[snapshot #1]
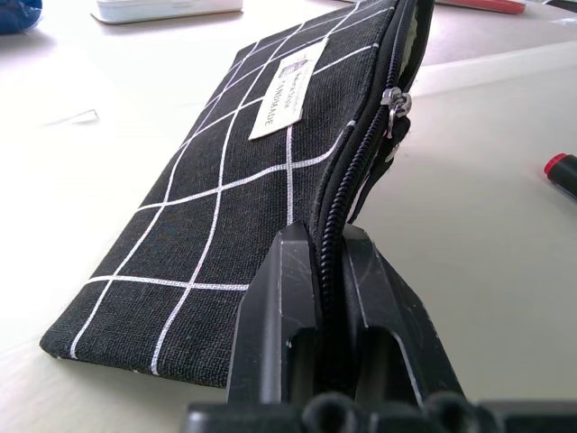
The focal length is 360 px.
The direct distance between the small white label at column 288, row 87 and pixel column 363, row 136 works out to 6.8 cm.
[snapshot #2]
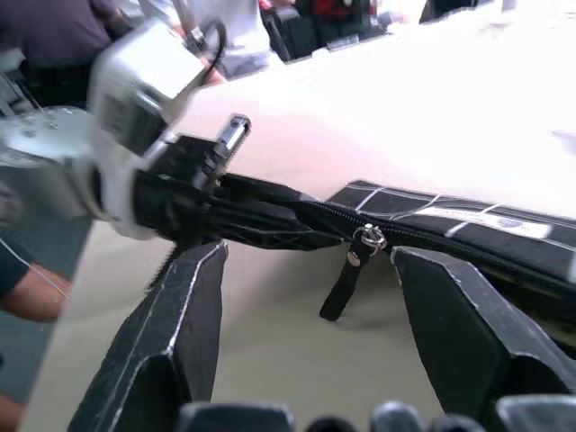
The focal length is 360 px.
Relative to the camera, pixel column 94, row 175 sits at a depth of 19.0 cm.
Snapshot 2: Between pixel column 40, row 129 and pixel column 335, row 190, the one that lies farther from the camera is pixel column 335, row 190.
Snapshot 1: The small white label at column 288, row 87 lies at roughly 15.2 cm from the camera.
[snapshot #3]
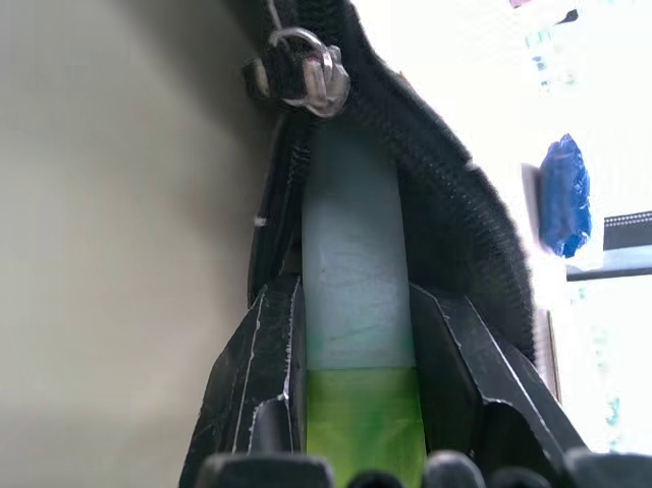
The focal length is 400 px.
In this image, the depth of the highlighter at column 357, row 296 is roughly 8.5 cm.
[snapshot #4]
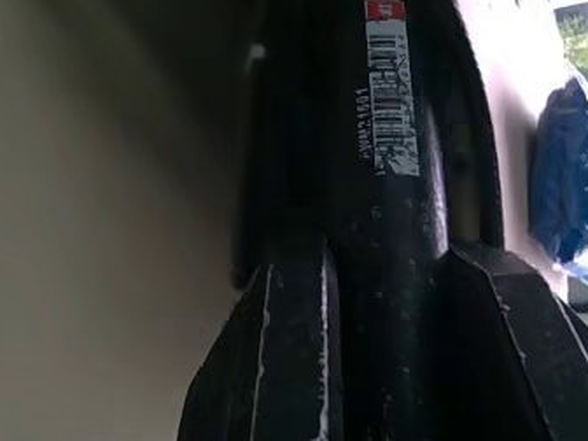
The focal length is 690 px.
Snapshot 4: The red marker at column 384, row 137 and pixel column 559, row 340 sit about 4.2 cm from each other.
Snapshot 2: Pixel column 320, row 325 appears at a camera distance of 19.0 cm.
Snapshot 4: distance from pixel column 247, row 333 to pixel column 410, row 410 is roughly 2.0 cm
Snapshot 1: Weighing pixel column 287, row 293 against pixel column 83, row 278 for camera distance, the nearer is pixel column 287, row 293.
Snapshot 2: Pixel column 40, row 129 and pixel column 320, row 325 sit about 18.7 cm from each other.
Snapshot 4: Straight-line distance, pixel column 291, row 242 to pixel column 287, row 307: 1.8 cm.
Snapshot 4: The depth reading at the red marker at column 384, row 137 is 9.9 cm.
